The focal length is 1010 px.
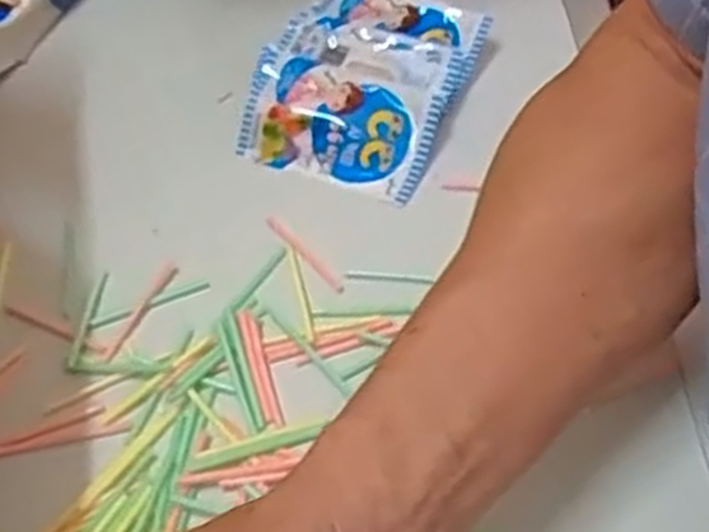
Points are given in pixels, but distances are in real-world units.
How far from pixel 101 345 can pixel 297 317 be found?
96 millimetres

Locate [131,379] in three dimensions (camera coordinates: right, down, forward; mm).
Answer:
(-105, 54, 482)

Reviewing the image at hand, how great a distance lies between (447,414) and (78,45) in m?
0.41

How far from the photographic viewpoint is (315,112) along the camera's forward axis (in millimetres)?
549

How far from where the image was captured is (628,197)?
35.7 centimetres

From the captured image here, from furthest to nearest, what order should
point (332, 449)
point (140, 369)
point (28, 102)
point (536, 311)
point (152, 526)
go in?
point (28, 102), point (140, 369), point (152, 526), point (536, 311), point (332, 449)

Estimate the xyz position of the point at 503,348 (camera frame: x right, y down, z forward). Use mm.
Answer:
(50, 27, 335)

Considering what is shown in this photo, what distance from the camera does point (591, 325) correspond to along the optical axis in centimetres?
34.8

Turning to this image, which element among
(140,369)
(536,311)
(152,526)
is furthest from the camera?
(140,369)

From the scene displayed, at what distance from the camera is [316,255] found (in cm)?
51.4

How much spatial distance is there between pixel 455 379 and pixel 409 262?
18.5 centimetres

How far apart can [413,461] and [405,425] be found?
1.1 cm

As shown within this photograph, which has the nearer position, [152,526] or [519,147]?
[519,147]

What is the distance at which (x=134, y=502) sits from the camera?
44.2 cm

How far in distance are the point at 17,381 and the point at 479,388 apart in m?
0.26

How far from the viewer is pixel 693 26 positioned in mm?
346

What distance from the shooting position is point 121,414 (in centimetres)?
47.1

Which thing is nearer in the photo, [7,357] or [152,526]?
[152,526]

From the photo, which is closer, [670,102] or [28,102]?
[670,102]

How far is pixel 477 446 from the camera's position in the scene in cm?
32.3

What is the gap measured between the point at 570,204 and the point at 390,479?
0.392ft

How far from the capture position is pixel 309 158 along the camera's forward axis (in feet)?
1.83

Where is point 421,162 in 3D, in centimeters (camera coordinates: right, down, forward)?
(3.6, -5.6, 54.2)
